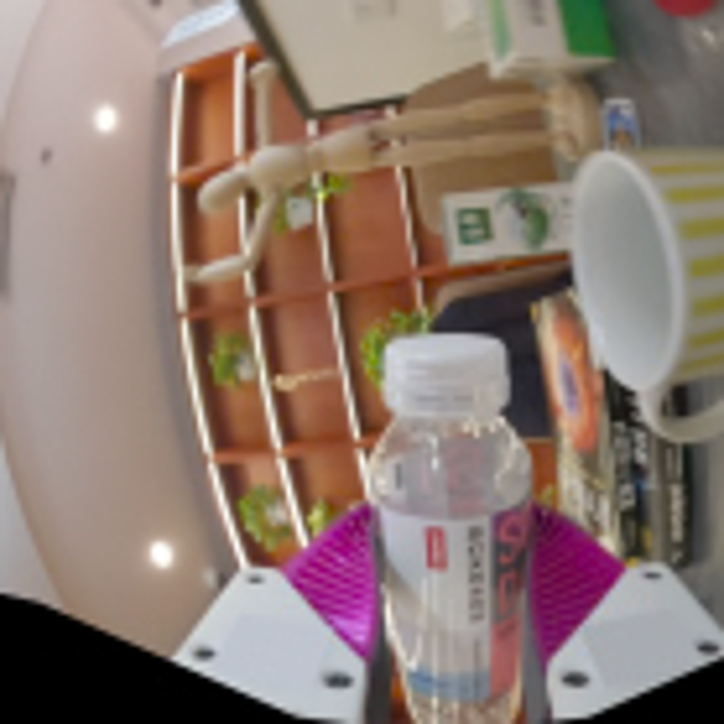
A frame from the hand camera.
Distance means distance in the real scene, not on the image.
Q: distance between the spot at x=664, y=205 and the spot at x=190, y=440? ~274.7 centimetres.
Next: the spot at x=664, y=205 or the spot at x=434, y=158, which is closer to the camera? The spot at x=664, y=205.
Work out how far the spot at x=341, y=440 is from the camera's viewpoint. ~242.8 centimetres.
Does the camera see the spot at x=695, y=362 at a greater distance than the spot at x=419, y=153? No.
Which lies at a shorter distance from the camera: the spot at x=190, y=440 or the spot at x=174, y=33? The spot at x=174, y=33.
